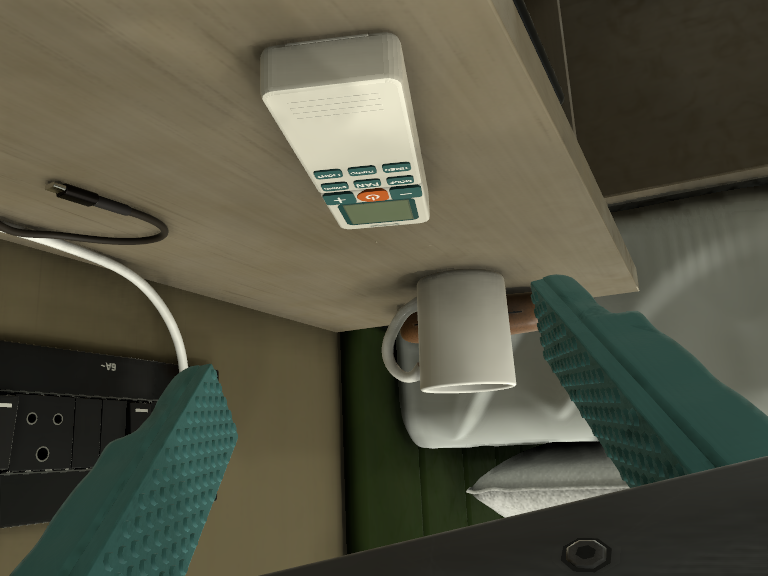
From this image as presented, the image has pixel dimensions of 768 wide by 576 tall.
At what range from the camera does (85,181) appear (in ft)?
1.145

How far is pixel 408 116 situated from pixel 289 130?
0.047 meters

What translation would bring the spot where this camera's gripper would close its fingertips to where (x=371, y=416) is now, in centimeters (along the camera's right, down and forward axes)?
(-1.4, 13.4, 61.6)

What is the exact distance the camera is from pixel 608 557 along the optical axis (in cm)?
6.3

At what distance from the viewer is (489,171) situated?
361 millimetres

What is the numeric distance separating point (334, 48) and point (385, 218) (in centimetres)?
13.9

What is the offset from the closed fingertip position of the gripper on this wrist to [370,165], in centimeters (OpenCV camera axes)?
(-0.5, -7.5, 11.5)

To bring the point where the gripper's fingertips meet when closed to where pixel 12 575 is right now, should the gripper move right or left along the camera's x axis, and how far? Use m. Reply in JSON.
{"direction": "left", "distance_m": 0.058}

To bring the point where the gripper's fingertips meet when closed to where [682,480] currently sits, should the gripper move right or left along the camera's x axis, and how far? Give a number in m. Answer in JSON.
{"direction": "right", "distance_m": 0.033}

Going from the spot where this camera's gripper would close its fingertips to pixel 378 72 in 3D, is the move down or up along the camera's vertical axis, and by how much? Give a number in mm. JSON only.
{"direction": "up", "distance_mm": 95}

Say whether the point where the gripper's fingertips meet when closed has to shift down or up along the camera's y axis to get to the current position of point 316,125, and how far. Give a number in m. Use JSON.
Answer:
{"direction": "up", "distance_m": 0.084}

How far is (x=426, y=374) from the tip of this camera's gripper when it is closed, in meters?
0.365

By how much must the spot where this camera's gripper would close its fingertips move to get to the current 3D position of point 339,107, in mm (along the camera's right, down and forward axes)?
(-15, -88, 64)

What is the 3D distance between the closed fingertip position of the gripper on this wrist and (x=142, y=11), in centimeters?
14.1

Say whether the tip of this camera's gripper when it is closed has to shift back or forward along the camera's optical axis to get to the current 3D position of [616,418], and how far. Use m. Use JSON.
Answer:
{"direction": "back", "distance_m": 0.066}

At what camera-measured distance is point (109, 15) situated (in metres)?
0.221

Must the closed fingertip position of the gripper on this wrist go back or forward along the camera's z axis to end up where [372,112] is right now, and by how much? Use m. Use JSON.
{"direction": "forward", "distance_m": 0.068}

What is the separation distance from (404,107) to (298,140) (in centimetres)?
4.8

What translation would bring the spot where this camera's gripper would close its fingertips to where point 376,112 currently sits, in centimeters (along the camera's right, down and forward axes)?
(-0.2, -8.7, 6.9)

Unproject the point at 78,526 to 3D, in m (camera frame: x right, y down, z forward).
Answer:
(-0.053, 0.041, 0.116)
